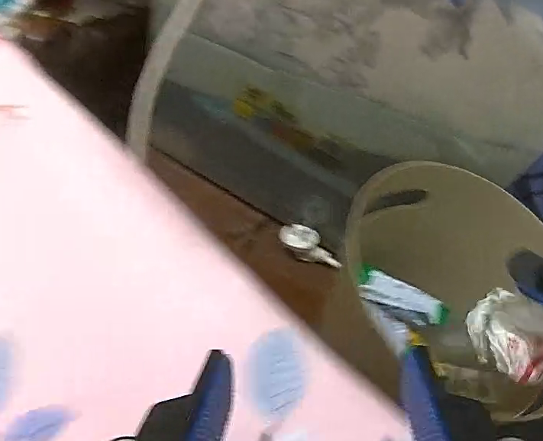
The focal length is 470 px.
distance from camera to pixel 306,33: 36.4 cm
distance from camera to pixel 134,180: 26.1 cm
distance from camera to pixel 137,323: 20.7 cm
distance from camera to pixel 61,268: 21.5 cm
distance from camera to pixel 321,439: 18.9 cm
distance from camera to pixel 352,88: 37.9 cm
